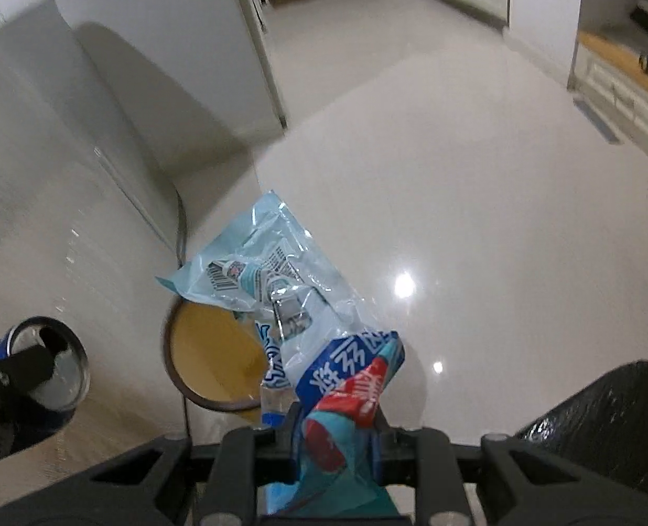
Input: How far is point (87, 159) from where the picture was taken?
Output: 637 millimetres
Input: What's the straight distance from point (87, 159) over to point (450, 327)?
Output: 776 millimetres
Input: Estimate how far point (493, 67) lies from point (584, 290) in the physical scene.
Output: 1013 millimetres
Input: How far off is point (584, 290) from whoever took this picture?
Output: 701 millimetres
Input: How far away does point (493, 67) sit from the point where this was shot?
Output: 1283 millimetres
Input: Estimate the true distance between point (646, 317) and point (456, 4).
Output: 1852 millimetres
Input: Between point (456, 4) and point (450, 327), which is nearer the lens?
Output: point (450, 327)
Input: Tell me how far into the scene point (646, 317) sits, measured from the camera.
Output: 629 millimetres
